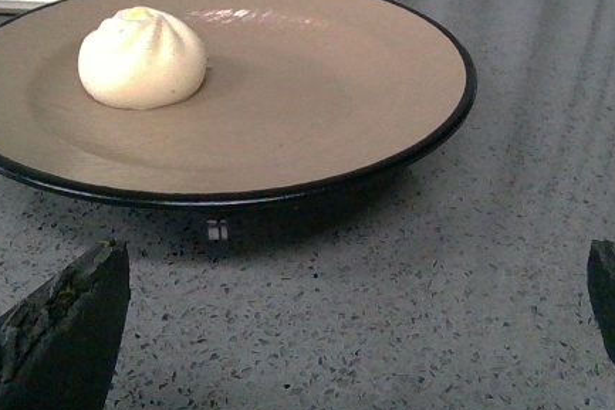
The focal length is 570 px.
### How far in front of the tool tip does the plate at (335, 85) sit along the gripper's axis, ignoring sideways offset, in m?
0.178 metres from the fingertips.

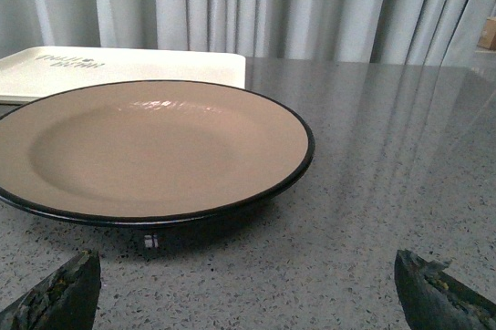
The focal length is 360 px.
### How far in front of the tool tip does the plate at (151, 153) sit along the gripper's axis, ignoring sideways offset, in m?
0.177 metres from the fingertips.

